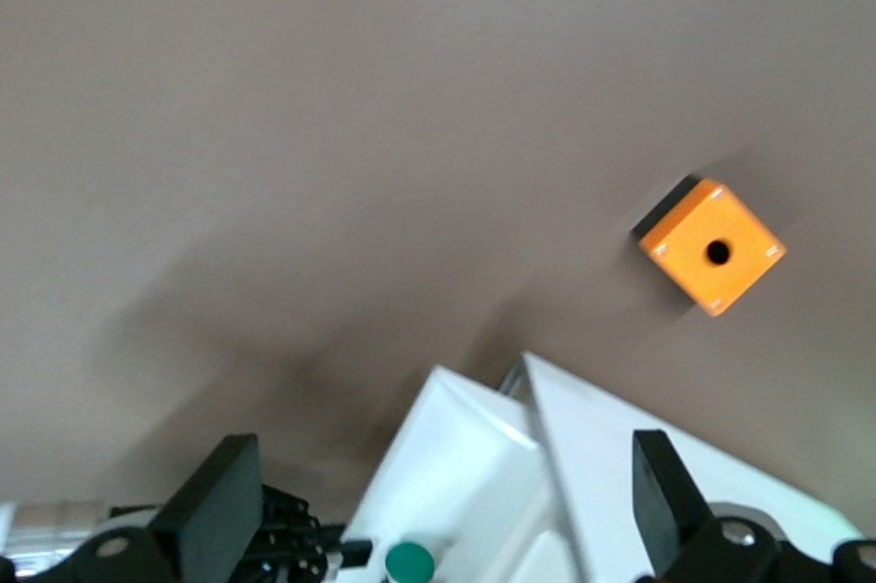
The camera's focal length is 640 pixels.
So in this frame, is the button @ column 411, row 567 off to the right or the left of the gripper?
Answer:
left
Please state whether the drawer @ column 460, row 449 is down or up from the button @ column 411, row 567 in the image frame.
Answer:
up
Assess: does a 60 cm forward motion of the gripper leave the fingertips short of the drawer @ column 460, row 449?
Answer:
no
